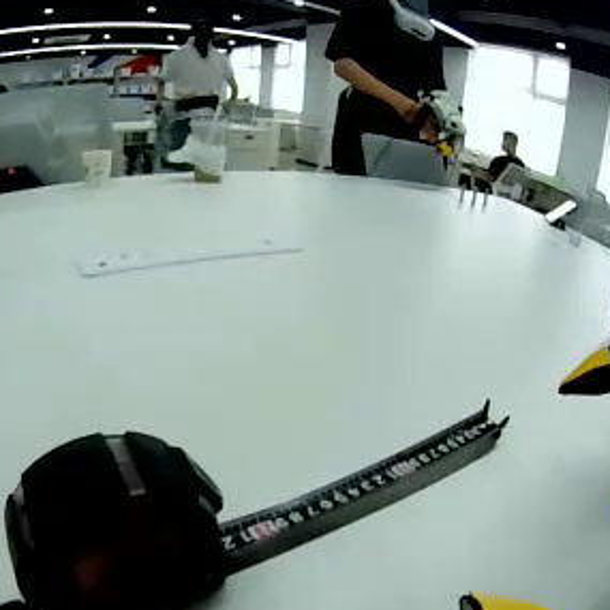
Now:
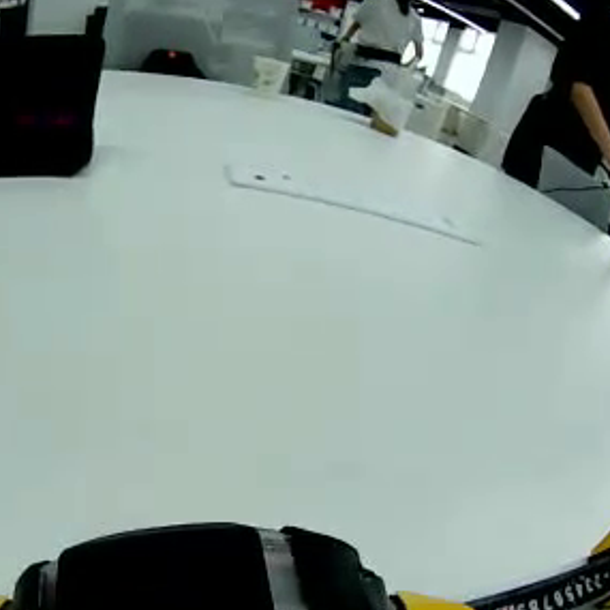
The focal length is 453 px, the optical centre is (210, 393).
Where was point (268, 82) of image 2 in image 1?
[98, 172]
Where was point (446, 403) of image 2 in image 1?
[280, 377]
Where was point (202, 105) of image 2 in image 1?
[46, 214]
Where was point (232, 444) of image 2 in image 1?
hidden
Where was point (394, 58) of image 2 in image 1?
[212, 102]
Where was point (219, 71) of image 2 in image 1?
[57, 168]
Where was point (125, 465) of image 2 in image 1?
hidden
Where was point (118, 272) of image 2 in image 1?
[17, 369]
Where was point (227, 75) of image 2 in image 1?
[64, 172]
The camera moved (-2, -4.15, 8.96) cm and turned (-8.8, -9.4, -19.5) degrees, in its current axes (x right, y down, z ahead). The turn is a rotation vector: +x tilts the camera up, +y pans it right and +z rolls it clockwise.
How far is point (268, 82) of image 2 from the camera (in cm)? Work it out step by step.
Same point in image 1: (98, 172)
Lens distortion: too large to triangulate
Depth by eye: about 72.1 cm
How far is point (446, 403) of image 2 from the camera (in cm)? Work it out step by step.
Same point in image 1: (280, 377)
Lens distortion: too large to triangulate
Depth by eye: about 24.3 cm
